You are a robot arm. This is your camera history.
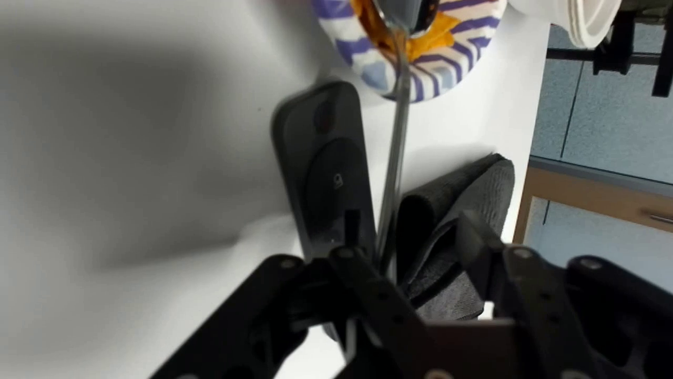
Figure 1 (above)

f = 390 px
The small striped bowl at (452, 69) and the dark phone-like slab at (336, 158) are 62 millimetres apart.
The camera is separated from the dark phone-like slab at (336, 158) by 173 millimetres.
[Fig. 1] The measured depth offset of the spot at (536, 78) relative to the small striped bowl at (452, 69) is 197 millimetres.
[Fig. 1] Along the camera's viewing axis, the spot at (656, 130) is 1754 millimetres out.
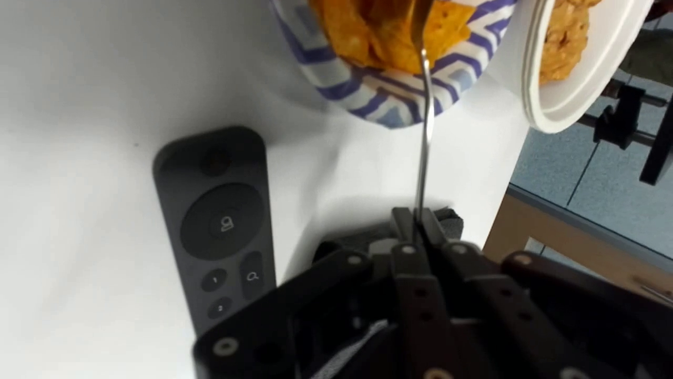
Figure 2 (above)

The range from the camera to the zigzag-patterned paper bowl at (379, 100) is 139 millimetres.
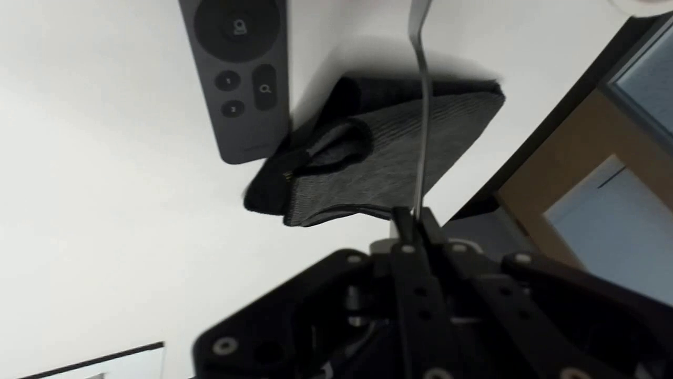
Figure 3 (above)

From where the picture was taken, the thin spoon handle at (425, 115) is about 226 millimetres away.
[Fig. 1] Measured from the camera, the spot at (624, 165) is 1903 millimetres away.
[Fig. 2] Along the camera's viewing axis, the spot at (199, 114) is 149 millimetres out.
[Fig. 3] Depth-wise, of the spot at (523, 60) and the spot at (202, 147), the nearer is the spot at (202, 147).
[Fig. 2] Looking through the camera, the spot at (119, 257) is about 155 millimetres away.
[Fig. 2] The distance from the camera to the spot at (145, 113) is 136 millimetres.
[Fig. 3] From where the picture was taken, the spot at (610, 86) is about 1939 millimetres away.
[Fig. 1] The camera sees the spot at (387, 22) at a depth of 141 millimetres.
